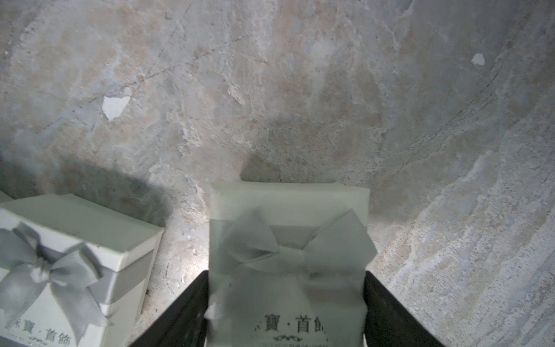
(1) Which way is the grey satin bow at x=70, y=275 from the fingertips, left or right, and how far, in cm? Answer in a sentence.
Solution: The lateral shift required before the jaws line up with the grey satin bow at x=70, y=275 is 11.4cm left.
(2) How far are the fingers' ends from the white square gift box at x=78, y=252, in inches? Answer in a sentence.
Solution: From the fingertips, the distance to the white square gift box at x=78, y=252 comes to 4.3in.
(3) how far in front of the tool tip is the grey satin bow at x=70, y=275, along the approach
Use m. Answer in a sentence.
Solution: The fingertips would draw level with the grey satin bow at x=70, y=275 after a forward move of 0.006m.
